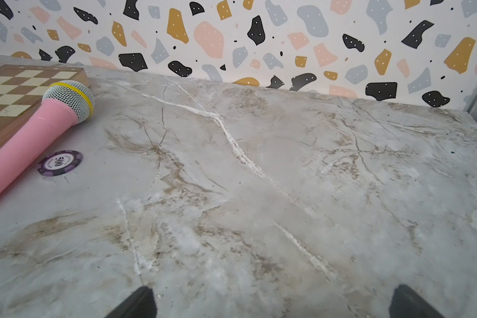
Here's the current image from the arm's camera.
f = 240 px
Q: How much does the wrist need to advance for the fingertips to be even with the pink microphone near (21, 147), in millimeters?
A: 163 millimeters.
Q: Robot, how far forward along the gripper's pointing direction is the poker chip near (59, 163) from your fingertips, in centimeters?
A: 17.3 centimeters.
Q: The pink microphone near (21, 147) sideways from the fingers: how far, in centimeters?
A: 26.1 centimeters to the left.
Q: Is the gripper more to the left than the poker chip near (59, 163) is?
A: No.
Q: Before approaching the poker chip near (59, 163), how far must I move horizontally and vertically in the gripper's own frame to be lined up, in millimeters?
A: 238 millimeters to the left and 35 millimeters down.
